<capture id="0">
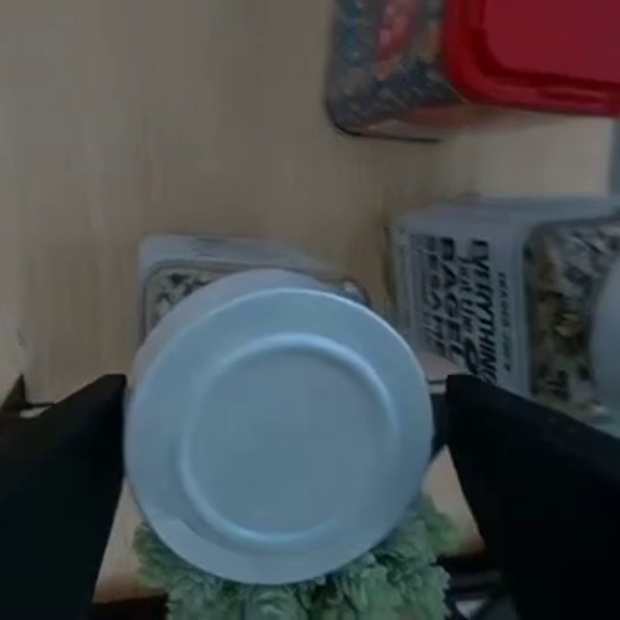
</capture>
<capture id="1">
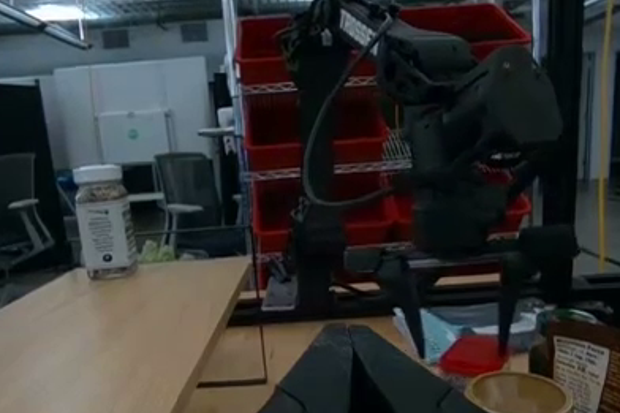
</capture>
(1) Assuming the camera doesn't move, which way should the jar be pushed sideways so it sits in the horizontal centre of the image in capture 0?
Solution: left
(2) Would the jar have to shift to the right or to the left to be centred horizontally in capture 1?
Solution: right
